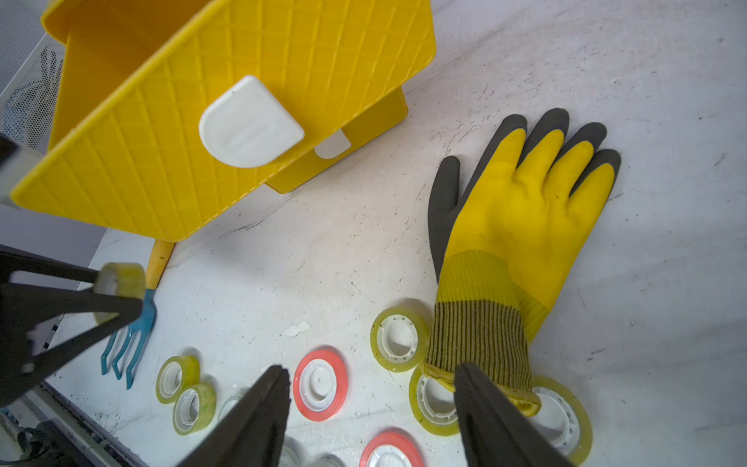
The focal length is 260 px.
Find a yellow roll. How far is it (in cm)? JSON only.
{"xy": [195, 402], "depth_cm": 29.3}
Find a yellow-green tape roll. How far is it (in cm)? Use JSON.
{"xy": [400, 333], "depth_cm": 23.7}
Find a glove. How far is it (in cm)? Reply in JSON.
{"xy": [507, 236], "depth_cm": 19.7}
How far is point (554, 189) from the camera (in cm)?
20.3
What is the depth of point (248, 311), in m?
0.31
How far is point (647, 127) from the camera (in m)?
0.22
